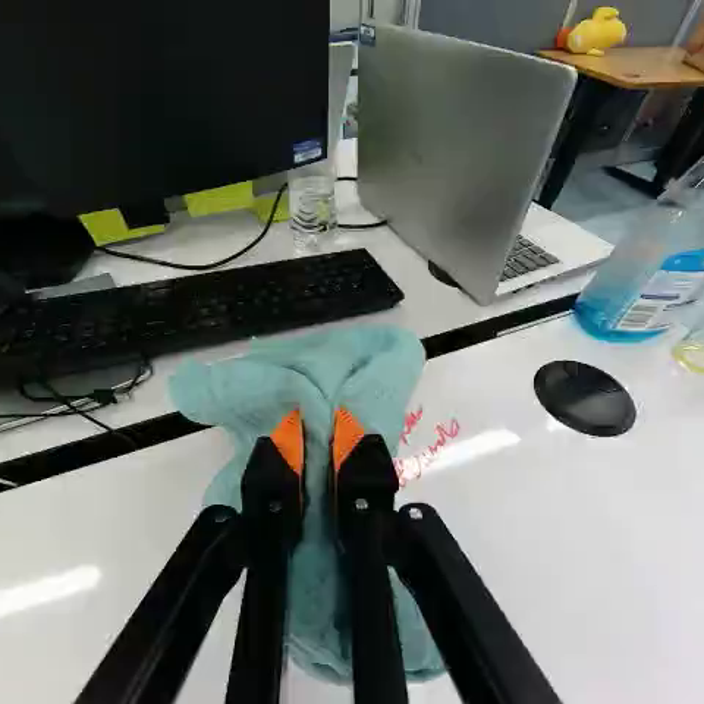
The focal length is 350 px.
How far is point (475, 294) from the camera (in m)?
0.416
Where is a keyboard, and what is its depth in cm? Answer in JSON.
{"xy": [204, 311], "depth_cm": 38.2}
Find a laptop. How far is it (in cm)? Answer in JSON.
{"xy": [458, 147], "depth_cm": 35.8}
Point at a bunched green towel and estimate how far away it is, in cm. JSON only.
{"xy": [355, 383], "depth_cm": 17.7}
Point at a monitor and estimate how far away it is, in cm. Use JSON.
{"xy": [129, 88], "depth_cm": 26.6}
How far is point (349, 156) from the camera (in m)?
0.720
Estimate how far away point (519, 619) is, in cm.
23.1
